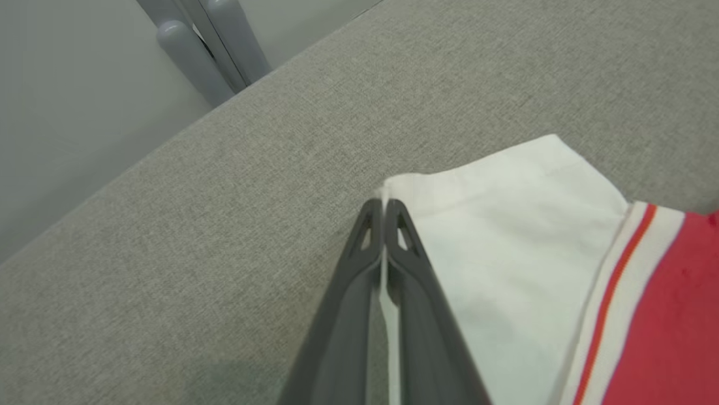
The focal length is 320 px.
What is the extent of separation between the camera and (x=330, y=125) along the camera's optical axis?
6.97 inches

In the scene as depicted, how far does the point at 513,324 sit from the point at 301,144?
13.4 cm

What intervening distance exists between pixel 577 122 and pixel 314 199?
0.488ft

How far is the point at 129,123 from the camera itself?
1.430ft

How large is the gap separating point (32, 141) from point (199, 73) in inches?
8.23

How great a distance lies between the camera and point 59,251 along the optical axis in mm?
160

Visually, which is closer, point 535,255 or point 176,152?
point 535,255

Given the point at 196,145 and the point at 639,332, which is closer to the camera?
the point at 639,332

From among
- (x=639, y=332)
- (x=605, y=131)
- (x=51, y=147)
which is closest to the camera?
(x=639, y=332)

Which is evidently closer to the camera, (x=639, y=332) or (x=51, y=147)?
(x=639, y=332)

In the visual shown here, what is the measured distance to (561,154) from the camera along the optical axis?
0.519 feet

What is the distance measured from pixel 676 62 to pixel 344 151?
21.6cm

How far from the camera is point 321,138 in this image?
0.571 ft

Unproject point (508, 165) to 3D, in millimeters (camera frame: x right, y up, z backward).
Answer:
(76, 19, -158)

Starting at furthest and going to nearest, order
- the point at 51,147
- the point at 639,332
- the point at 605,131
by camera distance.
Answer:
the point at 51,147 > the point at 605,131 > the point at 639,332

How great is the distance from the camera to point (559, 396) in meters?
0.12

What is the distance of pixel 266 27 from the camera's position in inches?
18.10

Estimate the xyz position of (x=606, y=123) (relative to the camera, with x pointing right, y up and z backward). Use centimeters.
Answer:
(13.6, 4.4, -16.6)

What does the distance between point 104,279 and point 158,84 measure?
0.36m

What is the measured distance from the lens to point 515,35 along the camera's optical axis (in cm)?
19.5

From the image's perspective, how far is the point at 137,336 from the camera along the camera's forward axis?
141 mm

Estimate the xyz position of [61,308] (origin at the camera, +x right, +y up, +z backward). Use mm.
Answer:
(-139, -50, -148)

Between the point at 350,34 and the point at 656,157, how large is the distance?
19.3 centimetres
